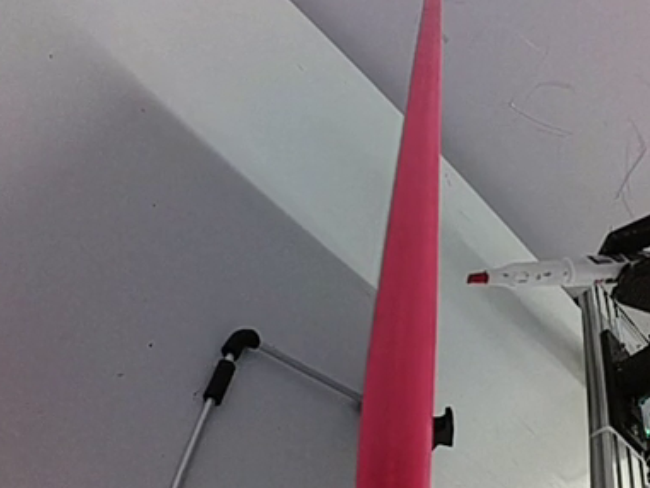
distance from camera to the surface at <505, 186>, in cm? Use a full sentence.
The distance from the camera to the surface at <505, 186> is 76.9 centimetres.
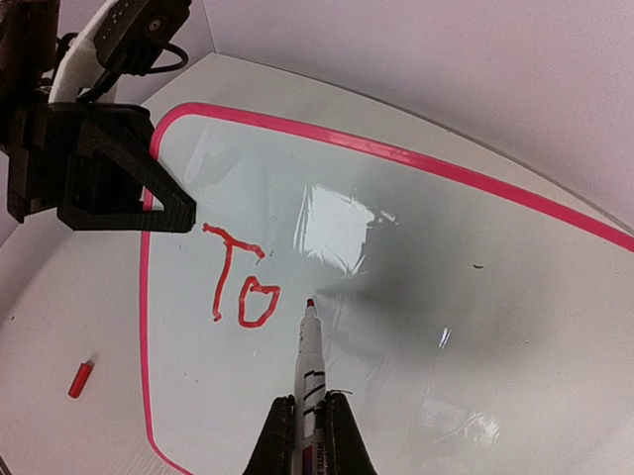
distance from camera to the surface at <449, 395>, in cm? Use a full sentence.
The distance from the camera to the surface at <449, 395> is 14.6 centimetres.
